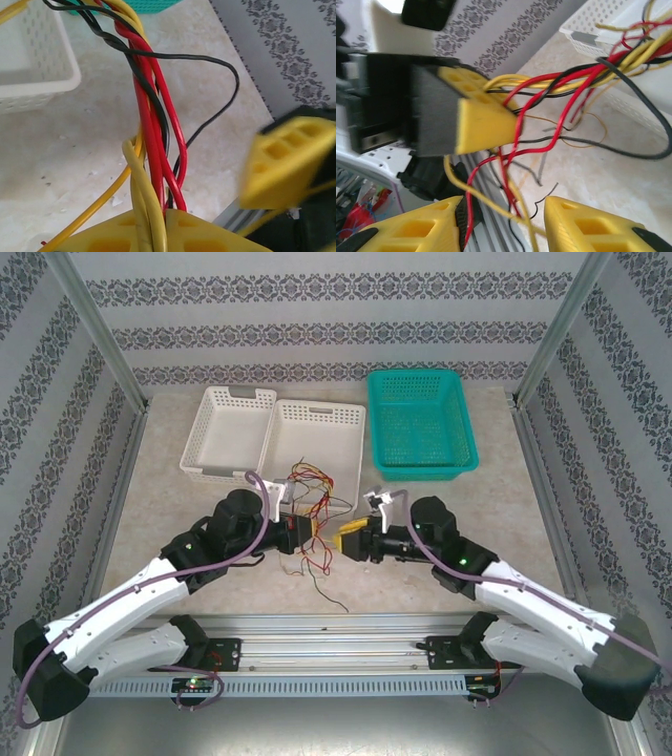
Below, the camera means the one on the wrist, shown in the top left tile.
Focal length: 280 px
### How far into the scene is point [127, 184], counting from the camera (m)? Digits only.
0.349

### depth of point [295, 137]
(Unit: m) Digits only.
0.146

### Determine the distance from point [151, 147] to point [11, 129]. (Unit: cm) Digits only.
25.4

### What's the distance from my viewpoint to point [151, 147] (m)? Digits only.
0.086

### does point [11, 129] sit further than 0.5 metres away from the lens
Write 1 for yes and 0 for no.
0

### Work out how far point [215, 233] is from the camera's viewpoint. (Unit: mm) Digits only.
75

